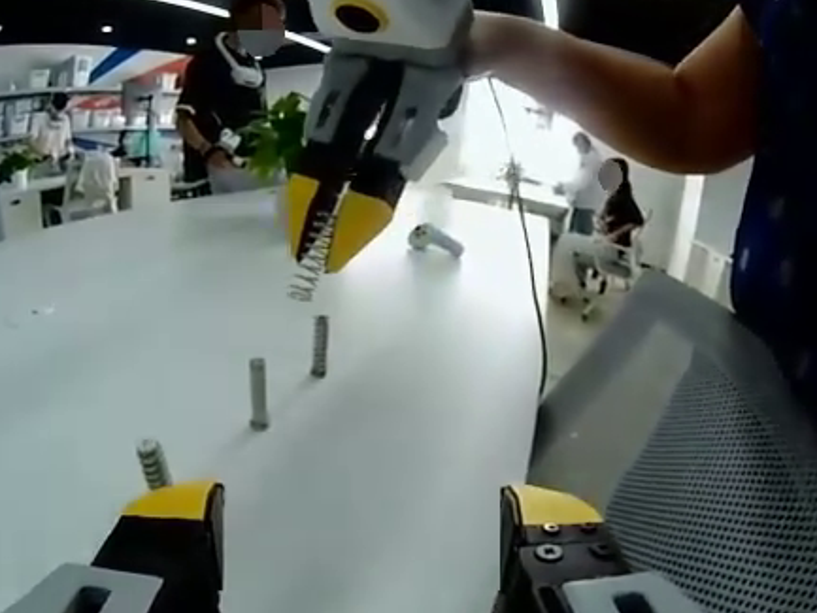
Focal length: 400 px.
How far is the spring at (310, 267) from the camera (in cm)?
21.9
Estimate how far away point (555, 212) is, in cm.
318.3
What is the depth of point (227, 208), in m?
1.17
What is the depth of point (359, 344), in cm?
43.9
